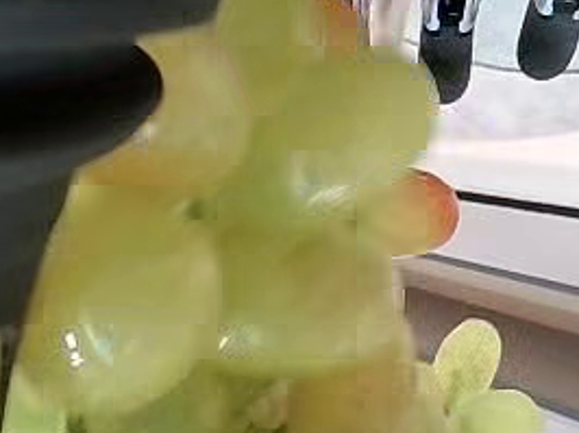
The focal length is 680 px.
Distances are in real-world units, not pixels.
Q: how far apart the spot at (368, 425) and the spot at (351, 183)
A: Roughly 1.2 inches in a straight line.
Q: Let me know the depth of the spot at (368, 425).
A: Somewhere near 3.4 inches.
Q: In this picture, how far from the camera is the spot at (251, 90)?
A: Approximately 3.1 inches.
Q: What's the depth of the spot at (146, 421) in this frame?
A: The spot at (146, 421) sits about 3.0 inches away.
Q: What's the range from the camera to the spot at (153, 407)?
A: Its depth is about 2.9 inches.
